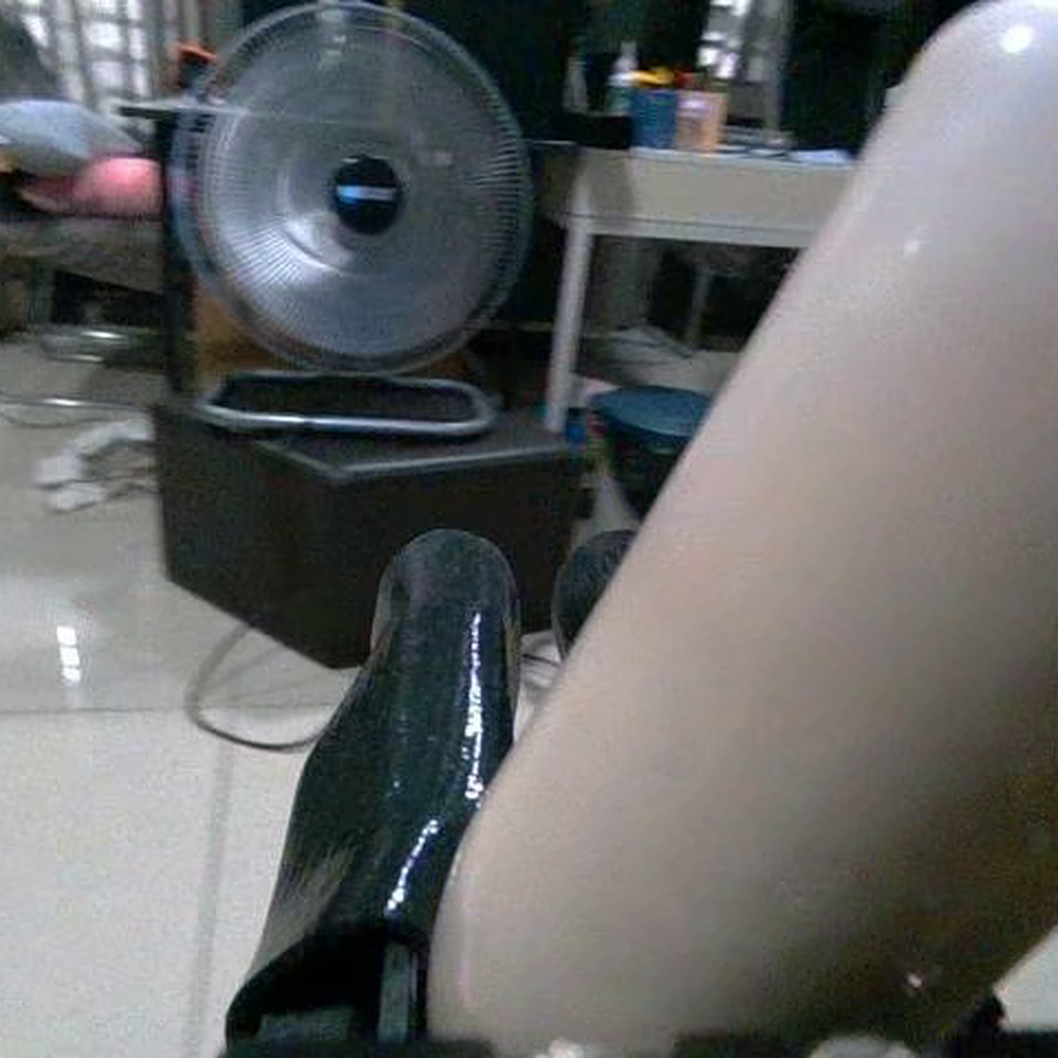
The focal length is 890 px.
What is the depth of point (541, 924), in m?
0.07
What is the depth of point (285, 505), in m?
1.06
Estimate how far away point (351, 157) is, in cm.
102.5
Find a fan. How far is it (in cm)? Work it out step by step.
Position in the image: (351, 175)
Edge pixels: (174, 210), (528, 222)
Apparent size = √((528 − 174)² + (222 − 210)²) = 354 px
Real size ≈ 41.8 cm
Distance = focal length × real size / apparent size = 890 × 41.8 / 354 = 105.1 cm
